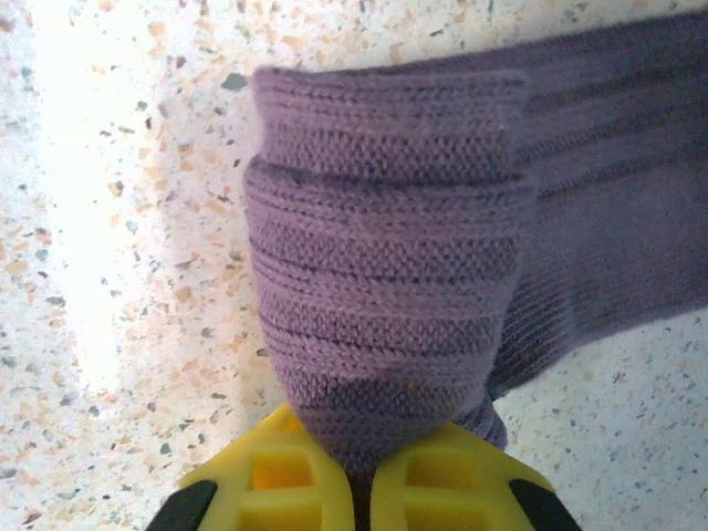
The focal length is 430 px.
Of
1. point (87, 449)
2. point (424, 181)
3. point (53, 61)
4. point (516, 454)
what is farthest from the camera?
point (516, 454)

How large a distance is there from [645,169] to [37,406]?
162mm

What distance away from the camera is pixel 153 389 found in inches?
4.09

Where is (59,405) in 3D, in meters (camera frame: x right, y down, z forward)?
(-0.069, 0.032, 0.100)

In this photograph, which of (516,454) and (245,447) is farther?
(516,454)

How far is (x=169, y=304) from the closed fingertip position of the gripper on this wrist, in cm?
5.2

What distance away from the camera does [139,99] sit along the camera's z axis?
0.287ft

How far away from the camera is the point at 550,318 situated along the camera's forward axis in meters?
0.116

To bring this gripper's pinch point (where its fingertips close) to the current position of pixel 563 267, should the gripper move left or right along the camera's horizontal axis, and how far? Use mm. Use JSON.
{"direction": "right", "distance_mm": 53}

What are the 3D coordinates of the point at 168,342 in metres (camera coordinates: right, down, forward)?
(-0.044, 0.017, 0.102)

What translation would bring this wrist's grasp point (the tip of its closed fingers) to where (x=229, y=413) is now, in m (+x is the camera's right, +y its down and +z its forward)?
(-0.033, 0.002, 0.017)

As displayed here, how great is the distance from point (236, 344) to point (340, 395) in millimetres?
45

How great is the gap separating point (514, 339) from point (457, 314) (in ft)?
0.181

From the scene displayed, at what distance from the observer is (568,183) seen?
10.8 cm

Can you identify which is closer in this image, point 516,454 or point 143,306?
point 143,306

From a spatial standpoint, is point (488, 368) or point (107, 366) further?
point (107, 366)

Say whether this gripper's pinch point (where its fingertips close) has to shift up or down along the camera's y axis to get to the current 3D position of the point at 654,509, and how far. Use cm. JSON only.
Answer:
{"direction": "down", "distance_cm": 5.1}

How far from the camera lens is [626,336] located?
0.130 meters

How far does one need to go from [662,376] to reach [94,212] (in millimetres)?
167

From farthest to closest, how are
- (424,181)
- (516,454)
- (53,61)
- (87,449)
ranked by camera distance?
(516,454) > (87,449) > (53,61) > (424,181)

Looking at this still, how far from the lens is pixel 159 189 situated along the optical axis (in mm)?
93

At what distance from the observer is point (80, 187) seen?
0.089 m

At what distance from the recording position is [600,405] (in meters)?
0.135

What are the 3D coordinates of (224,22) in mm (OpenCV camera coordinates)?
(-27, -50, 87)

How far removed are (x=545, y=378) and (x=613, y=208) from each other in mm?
52

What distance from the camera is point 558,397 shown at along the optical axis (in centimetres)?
13.0

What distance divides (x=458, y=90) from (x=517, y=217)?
0.021 meters
